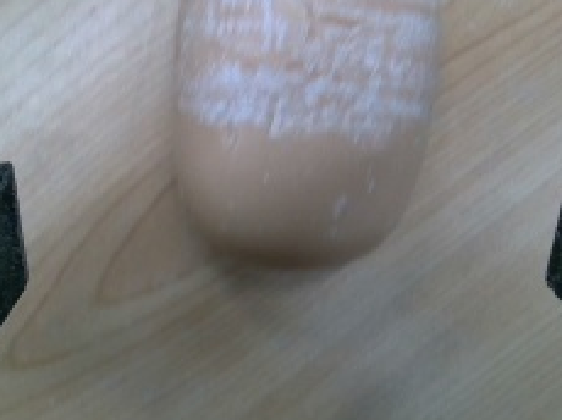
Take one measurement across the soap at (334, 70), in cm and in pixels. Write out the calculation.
Real span ≈ 5.6 cm
Opposite edges: (174, 70), (436, 70)
Span in pixels = 436 − 174 = 262 px
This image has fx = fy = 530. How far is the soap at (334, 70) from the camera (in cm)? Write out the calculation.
Distance = focal length × real span ÷ span in pixels = 530 × 5.6 ÷ 262 = 11.3 cm
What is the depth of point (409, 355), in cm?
14.0
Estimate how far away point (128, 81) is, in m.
0.132
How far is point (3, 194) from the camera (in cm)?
8.2
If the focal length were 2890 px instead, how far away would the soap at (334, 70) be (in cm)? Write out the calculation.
Distance = focal length × real span ÷ span in pixels = 2890 × 5.6 ÷ 262 = 61.8 cm
